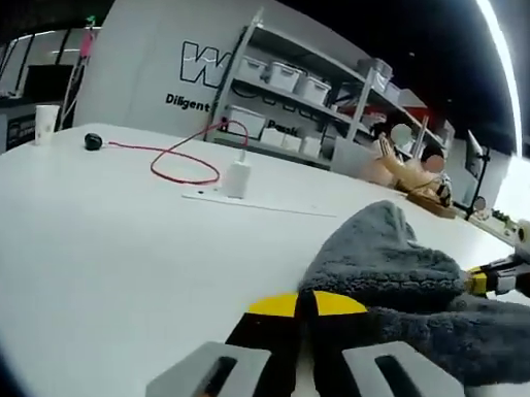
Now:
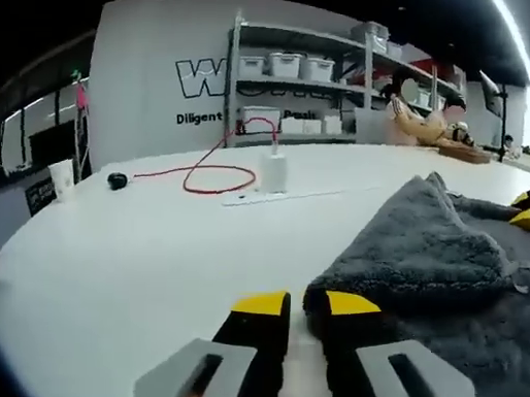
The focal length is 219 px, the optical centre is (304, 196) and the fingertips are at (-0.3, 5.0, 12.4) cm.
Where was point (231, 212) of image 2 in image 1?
[188, 204]
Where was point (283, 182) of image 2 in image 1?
[243, 188]
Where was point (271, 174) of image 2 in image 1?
[234, 179]
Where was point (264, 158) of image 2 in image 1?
[232, 161]
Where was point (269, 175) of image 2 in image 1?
[232, 179]
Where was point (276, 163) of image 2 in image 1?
[241, 169]
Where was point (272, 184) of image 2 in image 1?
[233, 188]
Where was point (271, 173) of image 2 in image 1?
[234, 178]
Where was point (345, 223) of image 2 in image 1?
[295, 241]
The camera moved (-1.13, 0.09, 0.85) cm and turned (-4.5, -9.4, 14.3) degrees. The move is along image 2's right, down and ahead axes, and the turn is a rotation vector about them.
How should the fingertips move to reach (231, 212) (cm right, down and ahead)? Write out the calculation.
Match in image 1: (188, 204)
Lens distortion: too large to triangulate
Depth by eye ≈ 27.1 cm
Right of the camera ≈ -9.4 cm
Down from the camera ≈ 2.1 cm
From the fingertips = (right, down, depth) - fingertips = (-9.4, 2.1, 27.1) - (-0.3, 5.0, 12.4) = (-9.1, -2.9, 14.7) cm
If I closed now, would that point be between the fingertips? no
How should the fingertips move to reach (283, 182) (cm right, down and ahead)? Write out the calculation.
Match in image 1: (243, 188)
Lens distortion: small
With the camera's turn undone = (243, 188) rotated by (4.5, 9.4, -14.3) degrees = (278, 182)
Parallax in x = 278 - 283 = -5 px, too small to triangulate
Depth by eye ≈ 34.2 cm
Right of the camera = (x - centre x) * depth / focal length = (283 - 304) * 34.2 / 219 = -3.3 cm
Down from the camera = (y - centre y) * depth / focal length = (182 - 196) * 34.2 / 219 = -2.2 cm
From the fingertips = (right, down, depth) - fingertips = (-3.3, -2.2, 34.2) - (-0.3, 5.0, 12.4) = (-3.0, -7.2, 21.8) cm
If I closed now, would that point be between the fingertips? no
